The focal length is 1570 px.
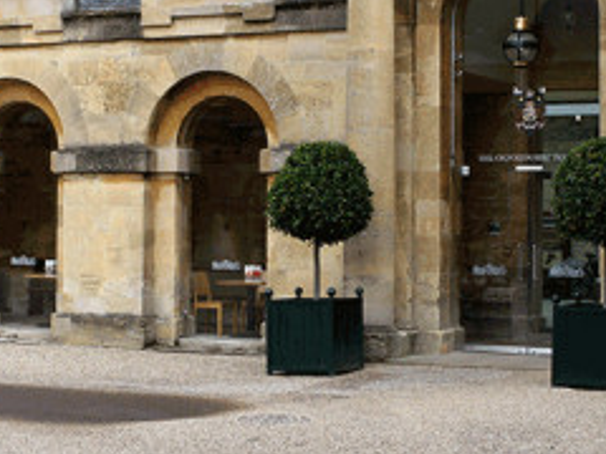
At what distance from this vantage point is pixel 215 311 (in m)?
23.4

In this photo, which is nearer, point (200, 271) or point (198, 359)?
point (198, 359)

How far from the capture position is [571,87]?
20.1m

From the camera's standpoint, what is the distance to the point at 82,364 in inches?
716

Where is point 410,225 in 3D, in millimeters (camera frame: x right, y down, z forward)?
(1227, -17, 17979)

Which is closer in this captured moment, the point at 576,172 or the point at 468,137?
the point at 576,172

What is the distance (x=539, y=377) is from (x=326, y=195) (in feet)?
9.37

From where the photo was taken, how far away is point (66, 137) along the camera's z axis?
68.2 feet

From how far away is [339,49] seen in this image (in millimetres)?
18950

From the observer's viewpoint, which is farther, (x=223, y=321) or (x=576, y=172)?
(x=223, y=321)

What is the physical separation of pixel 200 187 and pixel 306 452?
45.0 ft

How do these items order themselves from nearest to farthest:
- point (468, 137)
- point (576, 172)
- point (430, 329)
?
1. point (576, 172)
2. point (430, 329)
3. point (468, 137)

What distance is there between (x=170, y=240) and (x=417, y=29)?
14.7 feet

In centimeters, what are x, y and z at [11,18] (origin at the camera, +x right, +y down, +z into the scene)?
(-396, -282, 2111)

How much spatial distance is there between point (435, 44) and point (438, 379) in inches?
161

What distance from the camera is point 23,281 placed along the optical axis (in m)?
25.7

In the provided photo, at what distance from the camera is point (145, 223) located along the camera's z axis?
20.2 metres

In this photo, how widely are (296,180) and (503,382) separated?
3.00m

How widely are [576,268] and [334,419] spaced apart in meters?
8.16

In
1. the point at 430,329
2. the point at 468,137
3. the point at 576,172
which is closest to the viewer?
the point at 576,172

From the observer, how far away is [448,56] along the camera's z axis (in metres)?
18.0

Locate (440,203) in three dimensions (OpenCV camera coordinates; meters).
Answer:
(1.57, -0.28, 17.93)

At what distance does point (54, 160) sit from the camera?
813 inches
